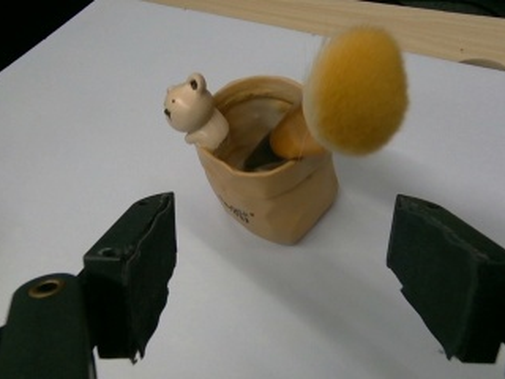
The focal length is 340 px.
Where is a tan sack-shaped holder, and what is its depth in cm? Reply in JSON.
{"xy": [278, 199], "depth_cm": 18.0}
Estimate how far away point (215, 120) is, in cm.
18.2
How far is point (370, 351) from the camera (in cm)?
17.6
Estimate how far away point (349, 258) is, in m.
0.206
